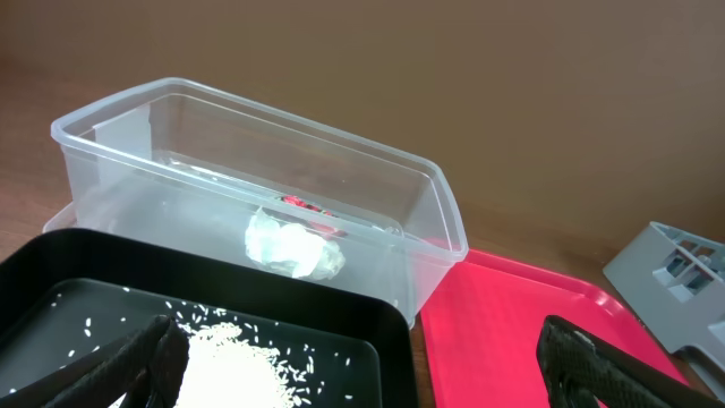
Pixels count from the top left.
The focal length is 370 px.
> Relative to my fingertips, how far to the side is the black tray at x=76, y=264?
Options: 208 mm to the left | 208 mm to the right
208 mm to the left
> Approach-axis distance from fingertips to the black tray at x=76, y=264, please.
Options: 102 mm | 147 mm
147 mm
